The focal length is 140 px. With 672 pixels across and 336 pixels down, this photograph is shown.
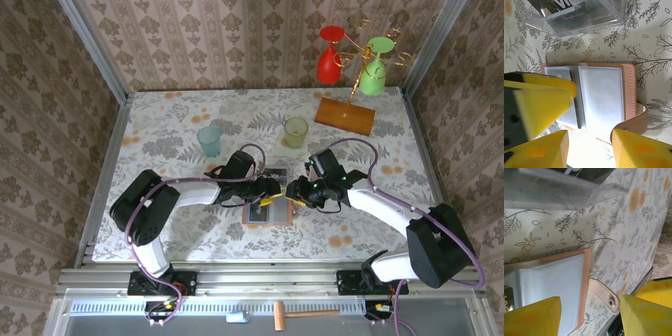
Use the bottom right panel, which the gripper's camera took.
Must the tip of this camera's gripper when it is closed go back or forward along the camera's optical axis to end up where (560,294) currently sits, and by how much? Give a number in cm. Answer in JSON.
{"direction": "forward", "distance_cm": 2.7}

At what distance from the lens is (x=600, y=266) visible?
0.198m

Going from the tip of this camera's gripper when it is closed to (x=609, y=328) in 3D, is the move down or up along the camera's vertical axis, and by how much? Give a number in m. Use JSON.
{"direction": "down", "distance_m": 0.154}

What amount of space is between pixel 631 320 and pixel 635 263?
11.60 inches

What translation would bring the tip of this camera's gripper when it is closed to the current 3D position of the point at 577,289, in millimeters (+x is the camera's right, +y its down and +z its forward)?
(-12, 4, 45)

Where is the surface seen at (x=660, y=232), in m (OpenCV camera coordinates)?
(0.262, -0.072, 0.493)

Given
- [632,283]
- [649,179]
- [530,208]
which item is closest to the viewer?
[530,208]

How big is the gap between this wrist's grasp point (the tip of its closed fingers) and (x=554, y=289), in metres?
0.036

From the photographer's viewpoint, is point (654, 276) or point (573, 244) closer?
point (573, 244)

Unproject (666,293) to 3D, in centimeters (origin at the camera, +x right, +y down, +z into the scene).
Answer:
(7.5, 3.9, 12.8)

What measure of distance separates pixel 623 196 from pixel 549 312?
17.8cm

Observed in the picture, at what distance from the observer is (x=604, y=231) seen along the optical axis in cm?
17.8

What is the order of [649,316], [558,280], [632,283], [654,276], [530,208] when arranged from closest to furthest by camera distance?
[649,316], [530,208], [558,280], [632,283], [654,276]

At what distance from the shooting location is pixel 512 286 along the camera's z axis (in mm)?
84

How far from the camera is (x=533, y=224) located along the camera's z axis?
9.6 cm

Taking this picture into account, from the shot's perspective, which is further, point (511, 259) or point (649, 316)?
point (511, 259)

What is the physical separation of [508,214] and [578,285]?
0.088m

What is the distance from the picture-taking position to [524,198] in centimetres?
7.5

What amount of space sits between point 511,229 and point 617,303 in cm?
11.1

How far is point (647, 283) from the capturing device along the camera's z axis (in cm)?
14.5

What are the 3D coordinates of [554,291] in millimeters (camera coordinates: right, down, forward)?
(-28, 33, 114)

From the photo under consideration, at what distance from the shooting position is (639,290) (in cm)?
13.3

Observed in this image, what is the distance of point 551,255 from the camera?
11.8cm

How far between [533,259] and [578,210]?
0.061 meters

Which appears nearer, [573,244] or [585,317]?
[573,244]

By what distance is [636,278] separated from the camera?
0.415 m

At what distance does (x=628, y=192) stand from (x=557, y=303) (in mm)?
186
